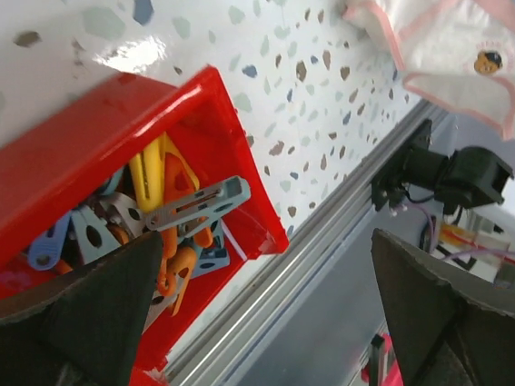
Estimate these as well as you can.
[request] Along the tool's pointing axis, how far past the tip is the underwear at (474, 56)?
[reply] 8.1 inches
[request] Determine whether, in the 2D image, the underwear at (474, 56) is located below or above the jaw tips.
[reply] above
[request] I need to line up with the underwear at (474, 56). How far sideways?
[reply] right 7.0 inches
